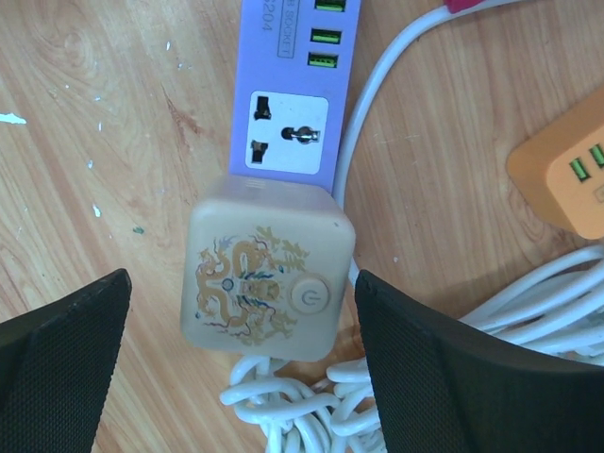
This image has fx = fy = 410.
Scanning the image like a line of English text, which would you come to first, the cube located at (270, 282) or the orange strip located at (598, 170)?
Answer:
the cube
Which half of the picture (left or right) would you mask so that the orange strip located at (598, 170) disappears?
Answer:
right
